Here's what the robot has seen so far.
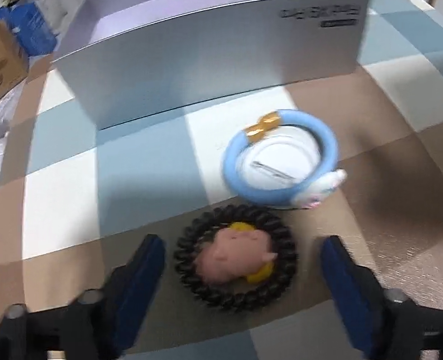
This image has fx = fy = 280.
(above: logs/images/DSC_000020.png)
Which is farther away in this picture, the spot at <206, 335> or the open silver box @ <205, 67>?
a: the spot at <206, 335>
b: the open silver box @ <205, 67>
b: the open silver box @ <205, 67>

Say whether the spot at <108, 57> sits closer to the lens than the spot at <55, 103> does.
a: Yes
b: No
a: Yes

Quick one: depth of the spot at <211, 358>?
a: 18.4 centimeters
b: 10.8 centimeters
b: 10.8 centimeters

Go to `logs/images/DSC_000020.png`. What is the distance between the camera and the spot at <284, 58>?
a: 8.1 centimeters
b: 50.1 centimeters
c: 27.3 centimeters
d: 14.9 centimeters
d: 14.9 centimeters

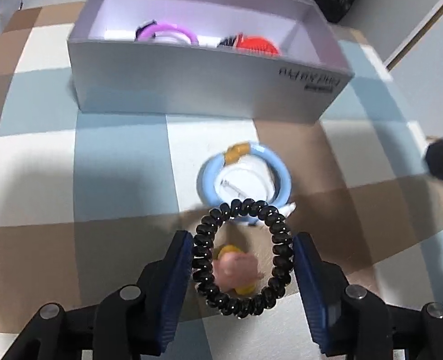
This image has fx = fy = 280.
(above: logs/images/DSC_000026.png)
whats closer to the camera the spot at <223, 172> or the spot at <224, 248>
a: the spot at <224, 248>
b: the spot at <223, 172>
a: the spot at <224, 248>

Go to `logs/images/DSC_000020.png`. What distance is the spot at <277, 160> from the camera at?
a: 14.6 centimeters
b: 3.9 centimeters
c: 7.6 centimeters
a: 14.6 centimeters

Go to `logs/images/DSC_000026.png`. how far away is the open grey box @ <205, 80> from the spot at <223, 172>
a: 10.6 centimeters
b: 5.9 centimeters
b: 5.9 centimeters

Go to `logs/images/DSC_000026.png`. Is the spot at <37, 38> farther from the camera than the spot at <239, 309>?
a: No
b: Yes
b: Yes

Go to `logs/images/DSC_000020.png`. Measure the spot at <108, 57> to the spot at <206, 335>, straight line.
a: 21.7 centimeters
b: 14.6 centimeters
b: 14.6 centimeters

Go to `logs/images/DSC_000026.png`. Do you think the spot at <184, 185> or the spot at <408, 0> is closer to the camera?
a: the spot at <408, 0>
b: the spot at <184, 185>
b: the spot at <184, 185>

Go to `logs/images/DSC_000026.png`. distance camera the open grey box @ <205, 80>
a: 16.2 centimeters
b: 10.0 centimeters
a: 16.2 centimeters

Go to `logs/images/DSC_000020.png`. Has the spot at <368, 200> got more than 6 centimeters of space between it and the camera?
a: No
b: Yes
b: Yes

